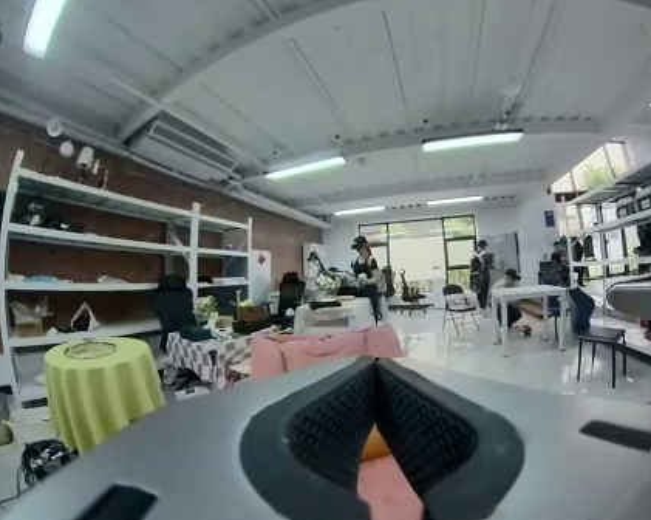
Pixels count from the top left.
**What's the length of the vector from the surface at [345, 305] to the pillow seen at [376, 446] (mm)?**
~1490 mm

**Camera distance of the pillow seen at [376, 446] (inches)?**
~30.4 in

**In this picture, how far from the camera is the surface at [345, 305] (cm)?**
~223.4 cm

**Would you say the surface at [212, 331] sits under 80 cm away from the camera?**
no

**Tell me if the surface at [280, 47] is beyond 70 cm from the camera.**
yes

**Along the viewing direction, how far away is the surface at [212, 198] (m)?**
~3.656 m

